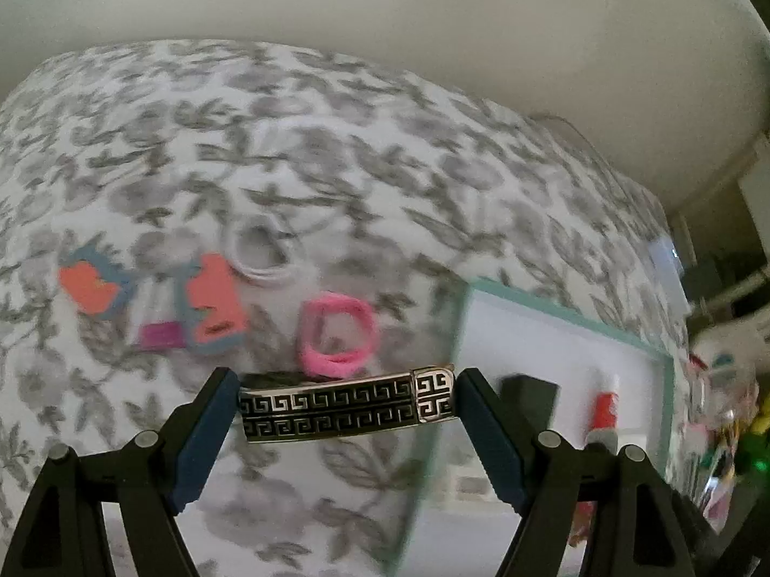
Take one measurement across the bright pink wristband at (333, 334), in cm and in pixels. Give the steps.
Physical size ≈ 5.0 cm
Edges: (300, 331), (378, 340)
Size in pixels = √((378 - 300)² + (340 - 331)²) = 79 px
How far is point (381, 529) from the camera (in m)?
0.180
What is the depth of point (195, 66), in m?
0.335
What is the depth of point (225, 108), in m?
0.304
